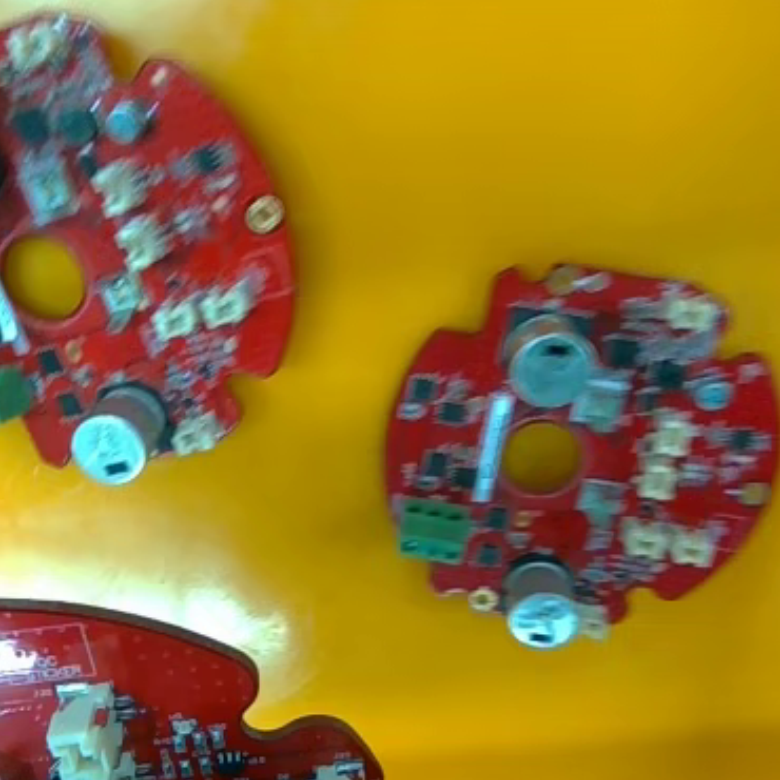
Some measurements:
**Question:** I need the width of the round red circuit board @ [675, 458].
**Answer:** 94 millimeters

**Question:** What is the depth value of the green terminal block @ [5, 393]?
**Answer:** 180 millimeters

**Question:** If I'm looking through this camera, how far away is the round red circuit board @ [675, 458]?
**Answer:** 189 millimeters

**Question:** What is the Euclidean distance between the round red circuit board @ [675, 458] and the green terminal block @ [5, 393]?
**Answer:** 151 millimeters

